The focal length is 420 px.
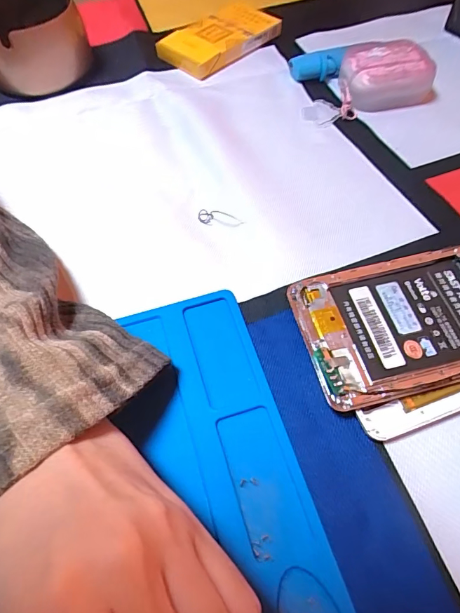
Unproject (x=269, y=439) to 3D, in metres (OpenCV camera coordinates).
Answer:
(0.018, 0.061, 0.191)

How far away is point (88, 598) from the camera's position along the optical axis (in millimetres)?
100

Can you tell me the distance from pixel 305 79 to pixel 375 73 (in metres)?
0.06

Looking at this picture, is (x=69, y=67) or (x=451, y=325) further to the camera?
(x=69, y=67)

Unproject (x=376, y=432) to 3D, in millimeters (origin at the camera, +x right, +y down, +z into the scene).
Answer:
(66, 57, 188)

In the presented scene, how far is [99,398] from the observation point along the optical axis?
0.16 meters

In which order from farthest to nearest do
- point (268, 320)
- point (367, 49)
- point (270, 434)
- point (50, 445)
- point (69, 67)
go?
point (69, 67) → point (367, 49) → point (268, 320) → point (270, 434) → point (50, 445)

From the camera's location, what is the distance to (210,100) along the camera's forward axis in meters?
0.32

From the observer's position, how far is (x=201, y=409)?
0.654ft

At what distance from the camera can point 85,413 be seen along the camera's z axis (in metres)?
0.16

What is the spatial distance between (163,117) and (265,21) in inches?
5.59

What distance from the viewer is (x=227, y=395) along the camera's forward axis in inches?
7.95

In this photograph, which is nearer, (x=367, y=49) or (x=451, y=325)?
(x=451, y=325)

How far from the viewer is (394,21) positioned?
390mm

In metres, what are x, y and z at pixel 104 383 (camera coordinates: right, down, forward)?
(-0.051, 0.031, 0.169)

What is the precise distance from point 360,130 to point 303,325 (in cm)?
18.9

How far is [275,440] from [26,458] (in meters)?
0.10

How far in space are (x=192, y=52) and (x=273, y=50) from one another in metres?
0.08

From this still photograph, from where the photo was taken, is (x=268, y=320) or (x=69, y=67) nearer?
(x=268, y=320)

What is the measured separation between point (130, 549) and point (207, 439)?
0.09 m

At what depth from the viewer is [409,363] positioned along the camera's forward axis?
0.652 feet

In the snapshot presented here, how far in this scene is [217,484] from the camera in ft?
0.60

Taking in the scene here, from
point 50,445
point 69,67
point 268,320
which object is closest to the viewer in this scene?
point 50,445
